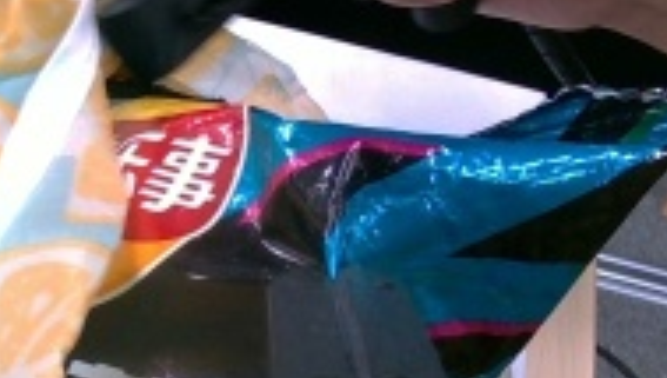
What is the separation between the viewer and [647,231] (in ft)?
4.873

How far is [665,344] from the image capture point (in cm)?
127.5

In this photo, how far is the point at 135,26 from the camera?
0.181m

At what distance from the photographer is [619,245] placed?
56.76 inches

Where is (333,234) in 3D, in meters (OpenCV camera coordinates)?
(0.000, 0.009, 0.139)

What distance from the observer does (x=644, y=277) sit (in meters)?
1.387

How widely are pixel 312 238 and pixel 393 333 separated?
1.95 inches

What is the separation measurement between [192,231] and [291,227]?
2.0 centimetres

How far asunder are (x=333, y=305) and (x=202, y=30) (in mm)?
107

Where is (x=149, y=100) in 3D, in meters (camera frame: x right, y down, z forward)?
(-0.044, -0.021, 0.183)

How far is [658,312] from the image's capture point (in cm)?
132.7

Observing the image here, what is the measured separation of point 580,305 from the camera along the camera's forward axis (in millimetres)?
349

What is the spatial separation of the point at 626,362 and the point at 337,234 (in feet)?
4.000

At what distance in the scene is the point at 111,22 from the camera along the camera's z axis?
0.587 feet
